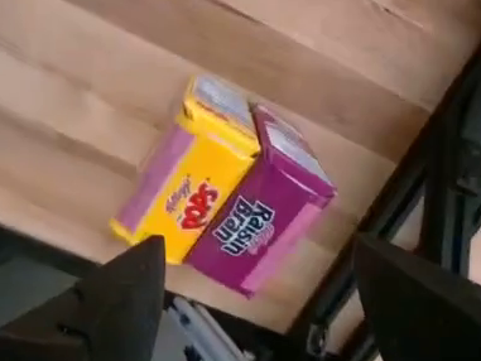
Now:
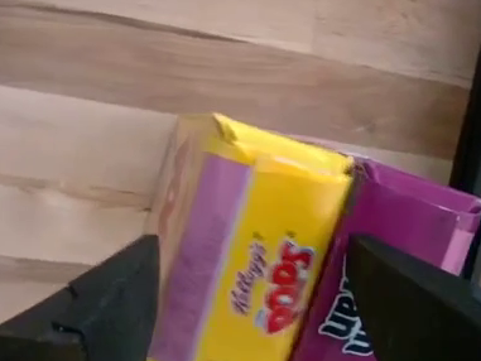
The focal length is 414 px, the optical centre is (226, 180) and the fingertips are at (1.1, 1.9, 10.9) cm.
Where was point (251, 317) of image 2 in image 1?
[175, 216]
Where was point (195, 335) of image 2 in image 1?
[142, 215]
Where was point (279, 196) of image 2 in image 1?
[207, 157]
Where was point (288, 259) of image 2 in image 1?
[203, 192]
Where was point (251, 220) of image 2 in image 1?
[187, 165]
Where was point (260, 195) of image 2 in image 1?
[196, 153]
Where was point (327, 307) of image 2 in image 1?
[220, 222]
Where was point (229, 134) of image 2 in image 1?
[189, 114]
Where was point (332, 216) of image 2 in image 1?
[238, 177]
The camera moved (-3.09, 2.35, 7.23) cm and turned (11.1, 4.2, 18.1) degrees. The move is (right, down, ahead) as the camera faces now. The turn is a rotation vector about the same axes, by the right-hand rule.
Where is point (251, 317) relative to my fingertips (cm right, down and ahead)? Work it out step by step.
In image 1: (175, 216)
Lens distortion: small
Corrected for the turn = (175, 216) rotated by (-11.1, -4.2, -18.1) degrees = (169, 319)
Parallax in x = 169 - 251 = -82 px
Pixels from centre = 169 - 226 = -57 px
Depth = (focal length · move right - pixels from centre · move ahead) / parallax = (414 · (-3.09) - (-57) · 7.23) / (-82) = (-1279.26 - (-412.11)) / (-82) = -867.15 / (-82) = 10.6 cm
Right of the camera = (x - centre x) · depth / focal length = (251 - 226) · 10.6 / 414 = 0.6 cm
Down from the camera = (y - centre y) · depth / focal length = (317 - 180) · 10.6 / 414 = 3.5 cm
Offset = (right, down, depth) - fingertips = (0.6, 3.5, 10.6) - (1.1, 1.9, 10.9) = (-0.5, 1.6, -0.3) cm
If I closed now, would that point be between the fingertips? maybe
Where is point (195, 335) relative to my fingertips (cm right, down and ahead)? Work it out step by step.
In image 1: (142, 215)
Lens distortion: small
Corrected for the turn = (142, 215) rotated by (-11.1, -4.2, -18.1) degrees = (135, 329)
Parallax in x = 135 - 195 = -60 px
Pixels from centre = 135 - 226 = -91 px
Depth = (focal length · move right - pixels from centre · move ahead) / parallax = (414 · (-3.09) - (-91) · 7.23) / (-60) = (-1279.26 - (-657.93)) / (-60) = -621.33 / (-60) = 10.4 cm
Right of the camera = (x - centre x) · depth / focal length = (195 - 226) · 10.4 / 414 = -0.8 cm
Down from the camera = (y - centre y) · depth / focal length = (335 - 180) · 10.4 / 414 = 3.9 cm
Offset = (right, down, depth) - fingertips = (-0.8, 3.9, 10.4) - (1.1, 1.9, 10.9) = (-1.9, 2.0, -0.5) cm
If I closed now, would that point be between the fingertips? maybe
